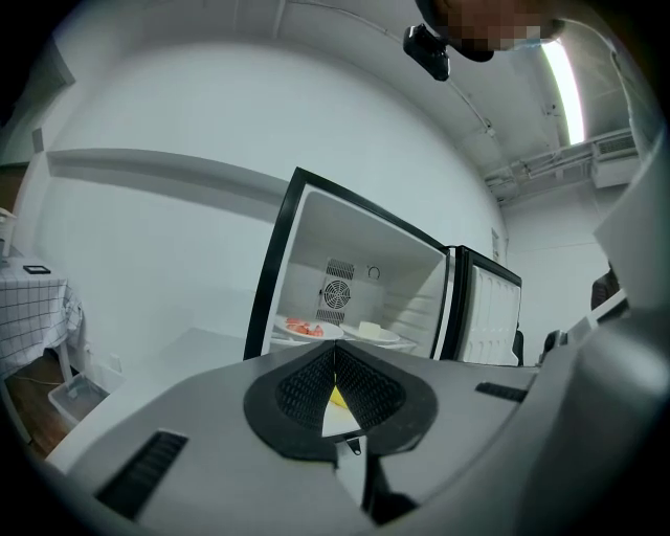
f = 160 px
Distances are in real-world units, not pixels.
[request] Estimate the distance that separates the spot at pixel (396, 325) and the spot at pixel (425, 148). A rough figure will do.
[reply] 147 centimetres
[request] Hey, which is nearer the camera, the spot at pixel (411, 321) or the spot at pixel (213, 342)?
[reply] the spot at pixel (411, 321)
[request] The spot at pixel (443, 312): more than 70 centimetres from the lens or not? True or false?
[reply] false
